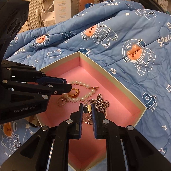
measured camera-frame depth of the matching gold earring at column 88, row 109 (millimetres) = 119
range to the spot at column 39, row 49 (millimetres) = 276
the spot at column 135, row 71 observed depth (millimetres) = 190
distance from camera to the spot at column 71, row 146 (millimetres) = 115
